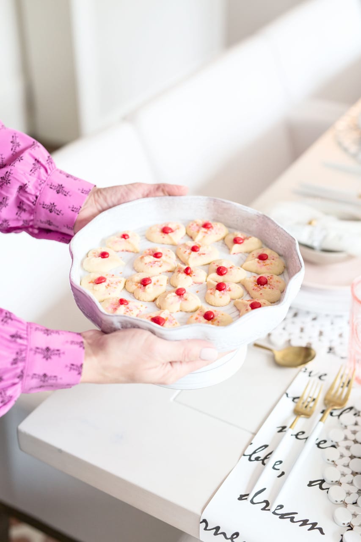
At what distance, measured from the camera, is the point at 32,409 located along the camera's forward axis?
115cm

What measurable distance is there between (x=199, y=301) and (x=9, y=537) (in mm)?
1039

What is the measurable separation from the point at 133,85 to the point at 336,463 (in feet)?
11.7

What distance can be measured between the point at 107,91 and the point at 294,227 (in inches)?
114

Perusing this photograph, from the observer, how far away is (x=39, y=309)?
4.51ft

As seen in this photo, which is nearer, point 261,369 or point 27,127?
point 261,369

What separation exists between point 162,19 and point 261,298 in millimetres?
3587

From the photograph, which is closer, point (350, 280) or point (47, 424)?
point (47, 424)

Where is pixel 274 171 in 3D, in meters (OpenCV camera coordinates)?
(0.37, -0.39, 2.23)

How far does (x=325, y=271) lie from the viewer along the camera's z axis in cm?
111

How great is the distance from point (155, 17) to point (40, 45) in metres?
0.89

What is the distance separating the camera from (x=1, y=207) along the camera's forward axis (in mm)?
1020

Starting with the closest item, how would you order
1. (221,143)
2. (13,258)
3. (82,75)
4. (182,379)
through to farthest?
(182,379)
(13,258)
(221,143)
(82,75)

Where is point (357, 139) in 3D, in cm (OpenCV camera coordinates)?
(54, -40, 172)

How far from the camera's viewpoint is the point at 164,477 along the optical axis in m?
0.78

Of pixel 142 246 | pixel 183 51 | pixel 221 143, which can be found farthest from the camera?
pixel 183 51

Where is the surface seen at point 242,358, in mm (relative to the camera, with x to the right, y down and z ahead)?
(97, 138, 887)

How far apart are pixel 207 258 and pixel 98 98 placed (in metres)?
2.98

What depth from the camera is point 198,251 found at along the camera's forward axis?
0.93 metres

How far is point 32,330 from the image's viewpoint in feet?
2.47

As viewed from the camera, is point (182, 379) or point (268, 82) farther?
point (268, 82)

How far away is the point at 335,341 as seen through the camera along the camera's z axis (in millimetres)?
1006

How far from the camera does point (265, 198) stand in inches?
56.2
